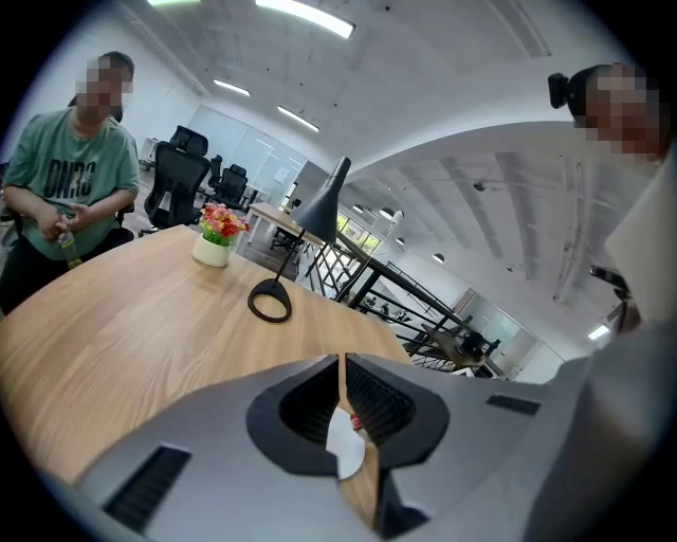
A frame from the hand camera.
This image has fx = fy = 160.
Depth estimate for the point at column 266, row 197, please.
Answer: 4396 mm
In three-dimensional space, how far apart are the point at column 433, row 136 and the point at column 209, row 362?
Answer: 1904 mm
What's the camera depth reading for the point at column 433, row 136?
Answer: 1029 mm
depth from camera for the point at column 209, row 362
Answer: 223 mm
Which is more close to camera, the point at column 216, row 205 or the point at column 196, row 306?
Answer: The point at column 196, row 306
